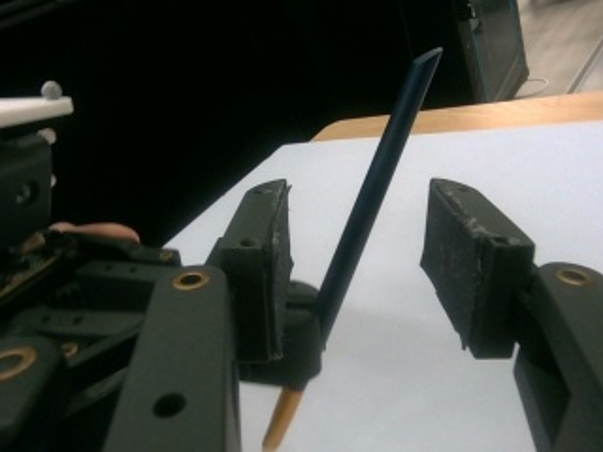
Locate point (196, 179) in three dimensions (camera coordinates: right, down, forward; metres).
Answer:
(-0.312, -0.139, 1.259)

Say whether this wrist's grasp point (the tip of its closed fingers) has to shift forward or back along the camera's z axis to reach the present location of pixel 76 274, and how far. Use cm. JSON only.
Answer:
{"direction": "forward", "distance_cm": 4.1}

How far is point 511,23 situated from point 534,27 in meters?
1.094

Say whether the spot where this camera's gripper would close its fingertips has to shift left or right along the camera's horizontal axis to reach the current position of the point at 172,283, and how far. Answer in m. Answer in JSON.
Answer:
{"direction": "left", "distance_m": 0.038}

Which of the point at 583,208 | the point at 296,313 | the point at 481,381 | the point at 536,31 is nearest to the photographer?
the point at 296,313

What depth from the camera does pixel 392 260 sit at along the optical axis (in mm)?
292

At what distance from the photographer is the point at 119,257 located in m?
0.161

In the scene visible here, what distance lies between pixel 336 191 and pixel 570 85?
184.9 cm

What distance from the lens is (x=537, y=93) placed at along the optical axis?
180.4cm

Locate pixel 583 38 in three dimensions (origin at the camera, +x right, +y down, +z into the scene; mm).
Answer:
(1500, -999, 2065)

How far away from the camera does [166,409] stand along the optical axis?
0.049m

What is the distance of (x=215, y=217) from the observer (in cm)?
49.0

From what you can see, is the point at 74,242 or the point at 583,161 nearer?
the point at 74,242

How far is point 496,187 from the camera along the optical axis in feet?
0.999

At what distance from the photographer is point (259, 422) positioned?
0.234 meters

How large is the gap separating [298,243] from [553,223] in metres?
0.201

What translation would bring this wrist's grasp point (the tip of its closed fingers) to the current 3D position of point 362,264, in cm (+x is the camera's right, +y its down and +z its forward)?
(3.0, 2.2, 19.2)

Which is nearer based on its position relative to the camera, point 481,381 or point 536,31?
point 481,381

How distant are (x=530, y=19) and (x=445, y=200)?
3.320 m

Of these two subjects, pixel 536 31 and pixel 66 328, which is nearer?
pixel 66 328

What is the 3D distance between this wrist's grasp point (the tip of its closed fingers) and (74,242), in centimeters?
11.4

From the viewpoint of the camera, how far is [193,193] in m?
1.254

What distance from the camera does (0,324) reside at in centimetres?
12.4

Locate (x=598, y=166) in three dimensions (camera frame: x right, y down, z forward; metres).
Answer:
(0.208, -0.042, 0.272)

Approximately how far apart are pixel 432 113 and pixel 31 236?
18.20 inches

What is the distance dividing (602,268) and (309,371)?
0.185 meters

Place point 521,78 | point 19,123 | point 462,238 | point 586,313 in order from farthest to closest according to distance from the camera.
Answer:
point 521,78 > point 19,123 > point 462,238 > point 586,313
